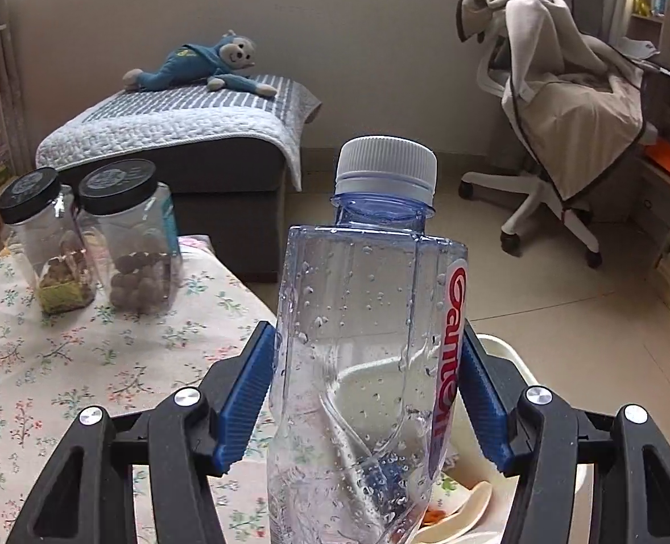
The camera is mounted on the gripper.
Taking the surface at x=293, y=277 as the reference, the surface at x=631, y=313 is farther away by 65.3 centimeters.
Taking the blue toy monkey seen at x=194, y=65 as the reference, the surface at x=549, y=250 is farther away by 24.4 centimeters.
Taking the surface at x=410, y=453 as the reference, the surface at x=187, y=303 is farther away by 30.2 centimeters.
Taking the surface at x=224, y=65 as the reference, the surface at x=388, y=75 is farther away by 31.2 centimeters.
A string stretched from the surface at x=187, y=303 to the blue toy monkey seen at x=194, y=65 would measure 66.7 centimeters.
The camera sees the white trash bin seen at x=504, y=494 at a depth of 36.3 centimeters.
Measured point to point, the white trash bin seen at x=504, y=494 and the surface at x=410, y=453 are 42.2 centimeters apart.
